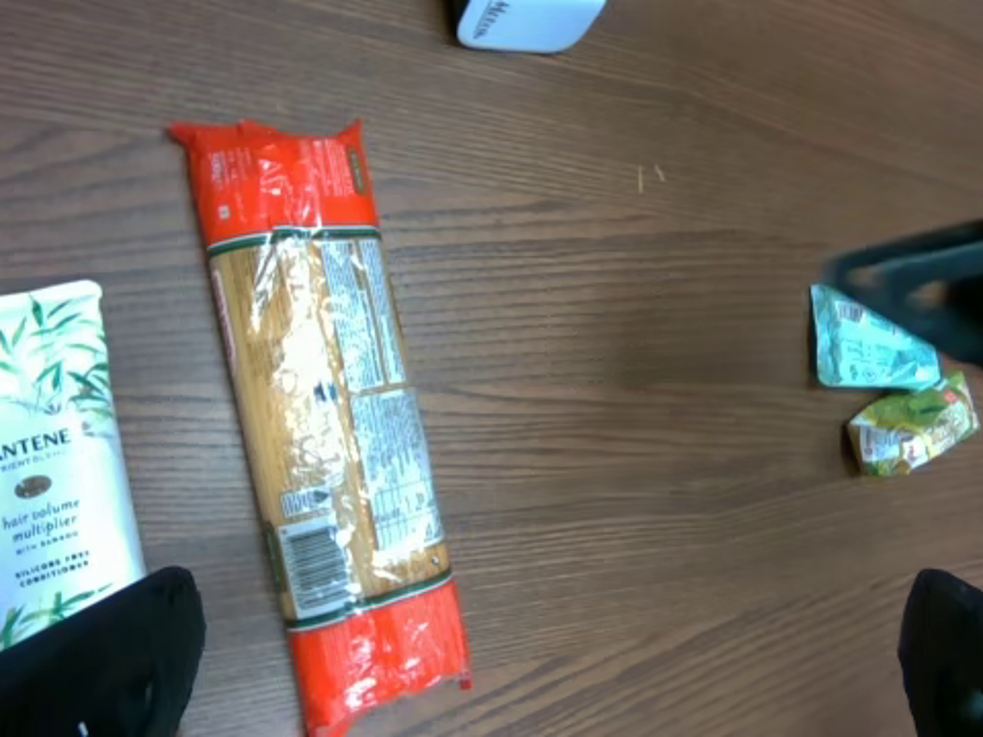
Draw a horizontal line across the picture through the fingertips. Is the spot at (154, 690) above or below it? below
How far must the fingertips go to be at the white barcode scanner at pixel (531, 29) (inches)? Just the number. 15.5
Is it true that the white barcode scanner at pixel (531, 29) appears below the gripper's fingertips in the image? no
